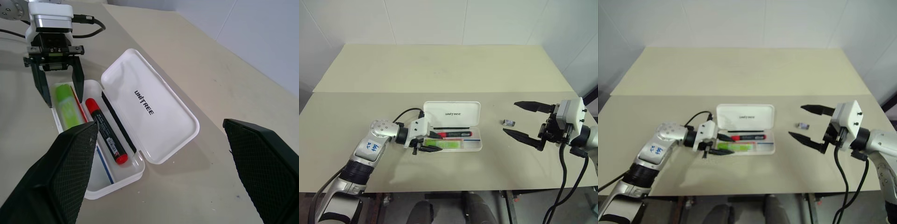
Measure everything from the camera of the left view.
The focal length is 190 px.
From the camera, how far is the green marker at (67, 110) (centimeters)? 28 cm.
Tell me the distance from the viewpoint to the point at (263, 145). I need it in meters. 0.07 m.
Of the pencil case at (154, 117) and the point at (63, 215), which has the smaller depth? The point at (63, 215).
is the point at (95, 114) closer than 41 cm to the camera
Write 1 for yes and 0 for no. 1
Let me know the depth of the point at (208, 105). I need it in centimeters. 43 cm.
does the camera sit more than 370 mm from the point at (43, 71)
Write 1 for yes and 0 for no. 0
